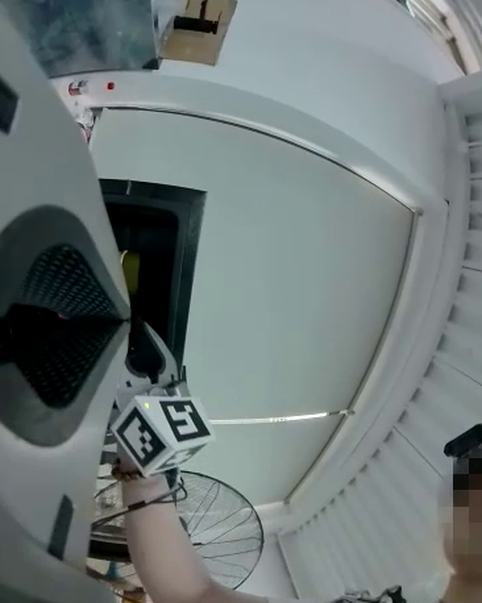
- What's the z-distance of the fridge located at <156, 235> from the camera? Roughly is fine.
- 360 mm.
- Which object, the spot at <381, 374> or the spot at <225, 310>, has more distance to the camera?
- The spot at <381, 374> sits farther back.
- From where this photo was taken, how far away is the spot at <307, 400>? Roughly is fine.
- Approximately 1359 mm.
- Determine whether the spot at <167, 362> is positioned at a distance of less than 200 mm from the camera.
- no
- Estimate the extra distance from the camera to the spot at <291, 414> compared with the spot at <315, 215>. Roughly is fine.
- I'd say 346 mm.
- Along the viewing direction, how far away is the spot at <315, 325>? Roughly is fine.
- Roughly 1187 mm from the viewpoint.
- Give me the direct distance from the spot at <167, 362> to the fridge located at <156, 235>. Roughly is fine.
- I get 246 mm.
